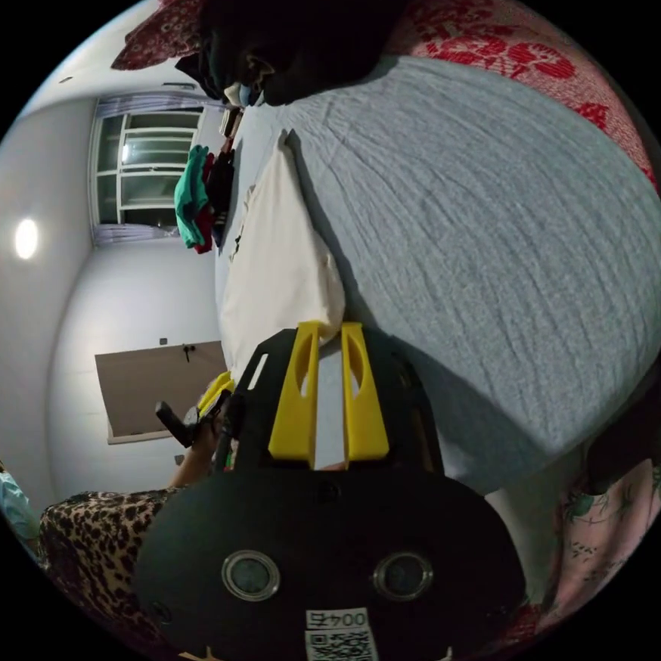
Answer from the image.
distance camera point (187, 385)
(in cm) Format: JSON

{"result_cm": 209.4}

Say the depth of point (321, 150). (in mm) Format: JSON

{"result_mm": 198}

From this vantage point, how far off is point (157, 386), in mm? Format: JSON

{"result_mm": 1893}

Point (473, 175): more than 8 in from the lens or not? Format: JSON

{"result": false}

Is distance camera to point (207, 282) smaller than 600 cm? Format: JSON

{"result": true}

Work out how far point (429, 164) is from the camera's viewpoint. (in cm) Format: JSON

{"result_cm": 10.5}

